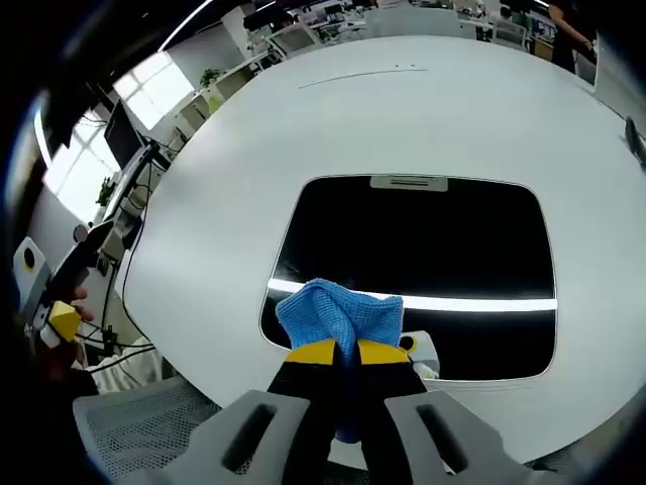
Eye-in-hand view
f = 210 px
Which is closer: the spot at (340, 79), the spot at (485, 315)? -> That's the spot at (485, 315).
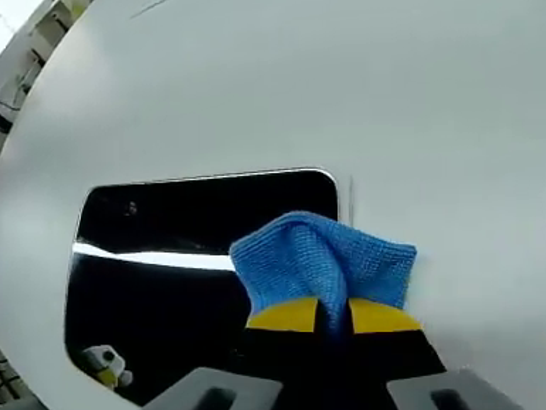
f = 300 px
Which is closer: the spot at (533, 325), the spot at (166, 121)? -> That's the spot at (533, 325).
